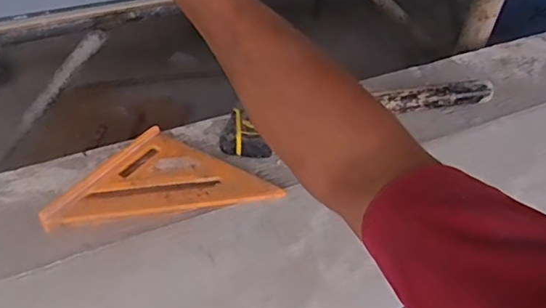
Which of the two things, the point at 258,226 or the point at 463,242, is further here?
the point at 258,226

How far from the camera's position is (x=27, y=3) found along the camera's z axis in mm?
1269

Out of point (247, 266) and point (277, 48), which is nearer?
point (277, 48)

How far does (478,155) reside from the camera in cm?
73.7

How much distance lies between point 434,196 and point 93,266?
351mm

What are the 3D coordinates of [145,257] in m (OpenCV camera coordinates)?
(-0.133, 0.108, 0.548)

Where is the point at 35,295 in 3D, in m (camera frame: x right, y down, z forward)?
(-0.226, 0.135, 0.495)

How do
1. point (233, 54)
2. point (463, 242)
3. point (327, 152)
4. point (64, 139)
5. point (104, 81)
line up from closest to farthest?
point (463, 242)
point (327, 152)
point (233, 54)
point (64, 139)
point (104, 81)

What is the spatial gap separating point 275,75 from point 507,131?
18.95 inches

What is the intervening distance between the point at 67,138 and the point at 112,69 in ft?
1.09

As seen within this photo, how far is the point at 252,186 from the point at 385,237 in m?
0.28

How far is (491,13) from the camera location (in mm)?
887

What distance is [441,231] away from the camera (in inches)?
11.65

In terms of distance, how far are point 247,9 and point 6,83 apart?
7.175 feet

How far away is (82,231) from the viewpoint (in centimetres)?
51.8

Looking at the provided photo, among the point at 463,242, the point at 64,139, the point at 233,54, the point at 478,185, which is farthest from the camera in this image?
the point at 64,139

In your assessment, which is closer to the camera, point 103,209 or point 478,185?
point 478,185

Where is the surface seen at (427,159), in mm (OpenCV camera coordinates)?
(98, 4, 344)

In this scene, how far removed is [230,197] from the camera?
56.6 cm

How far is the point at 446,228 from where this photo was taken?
0.968 ft

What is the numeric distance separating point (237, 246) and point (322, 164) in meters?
0.27

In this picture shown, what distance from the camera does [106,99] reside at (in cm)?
219.5

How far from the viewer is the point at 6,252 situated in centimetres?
49.7
